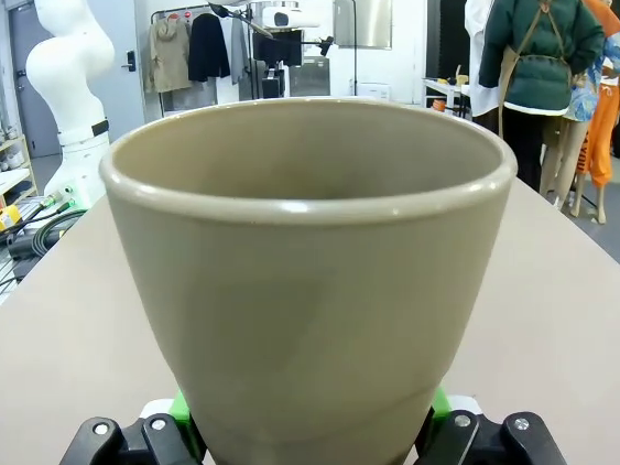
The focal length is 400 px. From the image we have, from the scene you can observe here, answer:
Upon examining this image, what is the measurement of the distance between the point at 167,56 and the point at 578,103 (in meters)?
3.371

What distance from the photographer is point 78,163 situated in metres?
0.724

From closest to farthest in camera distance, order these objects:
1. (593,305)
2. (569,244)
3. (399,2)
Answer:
(593,305)
(569,244)
(399,2)

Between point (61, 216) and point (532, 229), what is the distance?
800 millimetres

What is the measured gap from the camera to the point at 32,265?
1.887 feet

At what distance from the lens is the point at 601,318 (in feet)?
0.824

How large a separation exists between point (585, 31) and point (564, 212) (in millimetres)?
1362

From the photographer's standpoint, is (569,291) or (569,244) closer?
(569,291)

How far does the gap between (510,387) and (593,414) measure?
5.9cm

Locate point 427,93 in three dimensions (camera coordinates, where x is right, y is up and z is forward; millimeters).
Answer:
(1009, 1200, 3194)

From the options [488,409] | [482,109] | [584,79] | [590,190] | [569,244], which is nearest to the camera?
[488,409]

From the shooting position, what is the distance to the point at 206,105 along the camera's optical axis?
375.7 centimetres

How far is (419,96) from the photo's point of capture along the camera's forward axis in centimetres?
379.8

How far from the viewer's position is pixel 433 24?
3.486 m

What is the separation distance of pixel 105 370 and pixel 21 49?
512.1 centimetres

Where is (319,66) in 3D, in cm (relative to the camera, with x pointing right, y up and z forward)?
(9.3, 157.5, 357.9)

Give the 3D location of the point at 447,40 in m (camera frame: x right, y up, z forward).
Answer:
(1.381, 1.941, 3.545)

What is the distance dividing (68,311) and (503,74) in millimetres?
1906

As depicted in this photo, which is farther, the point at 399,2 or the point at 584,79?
the point at 399,2

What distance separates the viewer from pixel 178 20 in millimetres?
3294

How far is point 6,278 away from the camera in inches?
22.63

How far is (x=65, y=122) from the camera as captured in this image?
0.684 meters

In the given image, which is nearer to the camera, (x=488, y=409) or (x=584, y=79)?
(x=488, y=409)
